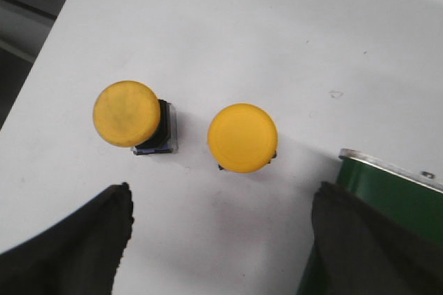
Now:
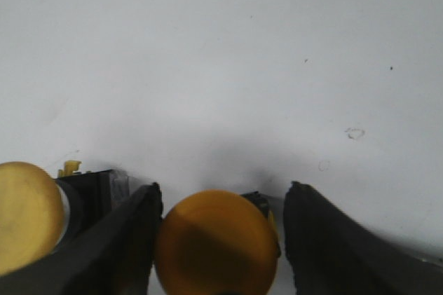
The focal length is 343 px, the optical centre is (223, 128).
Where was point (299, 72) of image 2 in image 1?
[302, 49]
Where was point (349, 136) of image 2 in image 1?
[332, 96]
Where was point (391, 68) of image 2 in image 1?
[365, 53]
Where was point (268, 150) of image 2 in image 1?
[275, 101]
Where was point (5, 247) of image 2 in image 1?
[126, 128]
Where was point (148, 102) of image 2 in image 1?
[193, 60]
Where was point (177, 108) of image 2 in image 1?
[214, 66]
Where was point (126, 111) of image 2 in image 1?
[176, 65]
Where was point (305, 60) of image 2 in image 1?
[307, 41]
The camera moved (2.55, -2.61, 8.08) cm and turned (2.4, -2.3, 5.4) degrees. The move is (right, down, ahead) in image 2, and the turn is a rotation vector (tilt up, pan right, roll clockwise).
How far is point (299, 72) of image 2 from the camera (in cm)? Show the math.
In image 1: (302, 49)
Lens distortion: small
Without the rotation = (302, 49) rotated by (-2.4, 2.3, -5.4) degrees = (309, 56)
Parallax in y = 56 − 72 = -16 px
Pixels from centre = 56 − 128 = -72 px
Depth = (focal length × move down − pixels from centre × move ahead) / parallax = (343 × (-2.61) − (-72) × 8.08) / (-16) = (-895.23 − (-581.76)) / (-16) = -313.47 / (-16) = 19.6 cm
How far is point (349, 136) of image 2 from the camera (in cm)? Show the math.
In image 1: (332, 96)
Lens distortion: small
Without the rotation = (332, 96) rotated by (-2.4, 2.3, -5.4) degrees = (344, 99)
Parallax in y = 99 − 136 = -37 px
Pixels from centre = 99 − 128 = -29 px
Depth = (focal length × move down − pixels from centre × move ahead) / parallax = (343 × (-2.61) − (-29) × 8.08) / (-37) = (-895.23 − (-234.32)) / (-37) = -660.91 / (-37) = 17.9 cm
